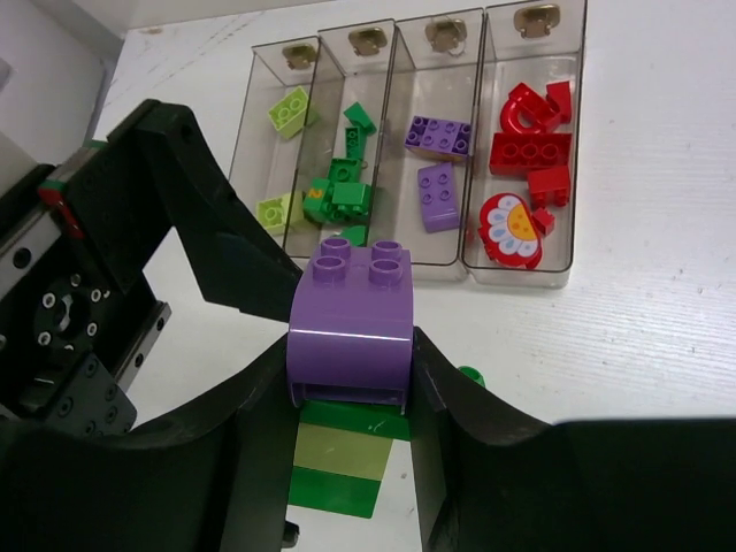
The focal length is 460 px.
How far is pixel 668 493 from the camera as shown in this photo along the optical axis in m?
0.03

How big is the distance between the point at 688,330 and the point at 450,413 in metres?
0.34

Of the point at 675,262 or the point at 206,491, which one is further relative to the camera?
the point at 675,262

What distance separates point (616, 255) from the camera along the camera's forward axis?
0.36 metres

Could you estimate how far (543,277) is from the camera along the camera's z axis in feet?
1.14

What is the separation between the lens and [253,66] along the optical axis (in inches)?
18.60

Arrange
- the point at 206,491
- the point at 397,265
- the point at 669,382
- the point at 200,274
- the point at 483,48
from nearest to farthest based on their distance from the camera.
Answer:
1. the point at 206,491
2. the point at 397,265
3. the point at 200,274
4. the point at 669,382
5. the point at 483,48

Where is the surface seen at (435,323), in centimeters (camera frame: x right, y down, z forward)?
(5.7, 3.9, 40.1)

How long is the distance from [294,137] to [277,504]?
1.505 ft

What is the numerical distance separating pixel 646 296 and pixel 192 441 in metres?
0.37

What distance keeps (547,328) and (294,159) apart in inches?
12.33

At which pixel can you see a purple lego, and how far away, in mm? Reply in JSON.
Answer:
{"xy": [352, 317], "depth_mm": 118}

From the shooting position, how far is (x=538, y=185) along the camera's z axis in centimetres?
36.2

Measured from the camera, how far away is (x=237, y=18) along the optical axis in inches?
22.98

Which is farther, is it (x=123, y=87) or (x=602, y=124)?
(x=123, y=87)

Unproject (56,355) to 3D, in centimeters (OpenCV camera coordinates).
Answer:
(-10.7, 2.6, 15.4)

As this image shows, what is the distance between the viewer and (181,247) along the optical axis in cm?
52.8

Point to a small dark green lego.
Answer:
(469,374)

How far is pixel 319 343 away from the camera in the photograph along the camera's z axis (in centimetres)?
11.6
